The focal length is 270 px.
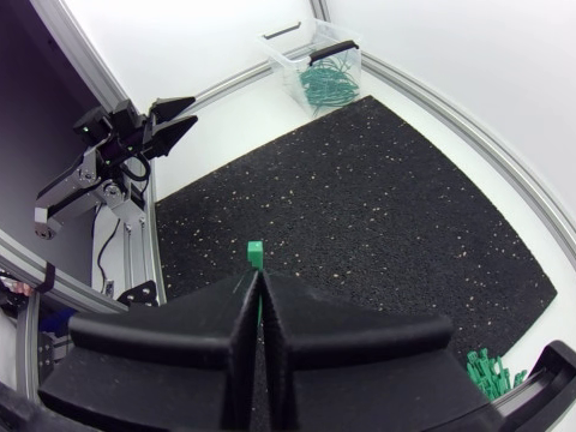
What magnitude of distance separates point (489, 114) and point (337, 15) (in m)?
0.576

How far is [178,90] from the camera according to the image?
771 millimetres

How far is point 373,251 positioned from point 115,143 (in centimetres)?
43.8

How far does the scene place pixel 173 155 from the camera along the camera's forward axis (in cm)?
70.7

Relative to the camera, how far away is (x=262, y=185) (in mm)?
535

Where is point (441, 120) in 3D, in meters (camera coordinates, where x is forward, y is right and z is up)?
(0.520, 0.351, 0.208)

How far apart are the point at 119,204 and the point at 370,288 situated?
1.644ft

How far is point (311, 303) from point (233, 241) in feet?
1.407

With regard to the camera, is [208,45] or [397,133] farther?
[208,45]

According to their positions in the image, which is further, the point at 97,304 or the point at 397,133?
the point at 397,133

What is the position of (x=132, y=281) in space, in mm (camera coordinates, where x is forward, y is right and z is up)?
(458, -298, -132)

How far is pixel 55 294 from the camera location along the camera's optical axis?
0.766ft

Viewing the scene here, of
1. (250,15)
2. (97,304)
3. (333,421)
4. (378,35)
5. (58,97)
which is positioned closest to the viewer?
(333,421)

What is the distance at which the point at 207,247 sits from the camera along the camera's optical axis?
1.599 ft

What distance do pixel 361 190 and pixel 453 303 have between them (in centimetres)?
24.7

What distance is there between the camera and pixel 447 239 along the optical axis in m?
0.376

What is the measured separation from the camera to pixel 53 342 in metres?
0.412

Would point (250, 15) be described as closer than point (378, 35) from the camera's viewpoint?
No

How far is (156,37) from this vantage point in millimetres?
611

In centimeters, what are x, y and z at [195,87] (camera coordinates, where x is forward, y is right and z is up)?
(78.8, -30.0, 42.4)

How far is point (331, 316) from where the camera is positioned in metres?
0.052

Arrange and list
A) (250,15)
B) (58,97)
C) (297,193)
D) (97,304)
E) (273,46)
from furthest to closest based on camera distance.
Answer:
(58,97) → (273,46) → (250,15) → (297,193) → (97,304)

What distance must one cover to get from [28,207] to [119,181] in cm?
101.2
